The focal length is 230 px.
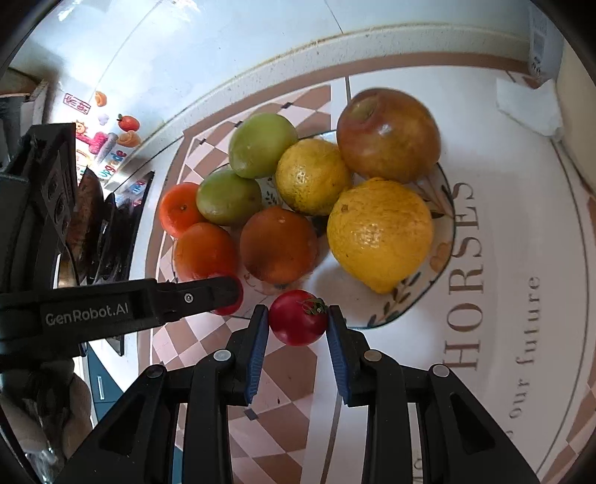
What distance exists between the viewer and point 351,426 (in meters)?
0.138

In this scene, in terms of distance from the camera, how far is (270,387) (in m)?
0.178

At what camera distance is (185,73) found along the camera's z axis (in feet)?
0.816

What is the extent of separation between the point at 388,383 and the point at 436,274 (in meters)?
0.081

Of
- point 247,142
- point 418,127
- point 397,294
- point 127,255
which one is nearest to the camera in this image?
point 418,127

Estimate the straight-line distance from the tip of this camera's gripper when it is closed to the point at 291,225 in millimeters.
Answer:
57

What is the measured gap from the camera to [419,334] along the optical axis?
13.6cm

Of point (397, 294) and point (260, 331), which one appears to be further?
point (397, 294)

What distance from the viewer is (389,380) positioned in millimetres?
63

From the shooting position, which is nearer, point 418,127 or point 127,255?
point 418,127

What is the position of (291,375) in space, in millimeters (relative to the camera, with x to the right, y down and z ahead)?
(-5, 102, 173)

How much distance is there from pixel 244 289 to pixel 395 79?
0.283m

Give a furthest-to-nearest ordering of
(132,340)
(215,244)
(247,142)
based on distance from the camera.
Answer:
(132,340), (215,244), (247,142)

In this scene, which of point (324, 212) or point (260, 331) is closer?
point (260, 331)

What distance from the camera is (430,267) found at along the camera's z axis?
0.123 meters

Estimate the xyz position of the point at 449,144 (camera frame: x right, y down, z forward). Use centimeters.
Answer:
(13.3, -9.4, 15.1)

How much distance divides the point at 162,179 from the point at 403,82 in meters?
0.430

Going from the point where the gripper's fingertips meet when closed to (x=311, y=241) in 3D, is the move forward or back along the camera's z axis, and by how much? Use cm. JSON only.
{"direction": "forward", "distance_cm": 2.4}

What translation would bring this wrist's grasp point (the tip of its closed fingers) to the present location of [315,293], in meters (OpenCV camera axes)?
(0.013, -0.006, 0.042)

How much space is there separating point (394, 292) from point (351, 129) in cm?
10.3

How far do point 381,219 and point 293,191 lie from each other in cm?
6.7

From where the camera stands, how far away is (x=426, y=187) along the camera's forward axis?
13.7 cm

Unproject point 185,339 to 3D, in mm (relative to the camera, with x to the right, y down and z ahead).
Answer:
(-135, 105, 243)

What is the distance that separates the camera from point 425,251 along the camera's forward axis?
107 millimetres

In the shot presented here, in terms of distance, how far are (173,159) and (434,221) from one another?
43.6 centimetres

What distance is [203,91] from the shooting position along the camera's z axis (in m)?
0.295

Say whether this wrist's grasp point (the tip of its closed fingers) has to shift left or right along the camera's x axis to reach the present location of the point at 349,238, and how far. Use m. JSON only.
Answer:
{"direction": "right", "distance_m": 0.026}
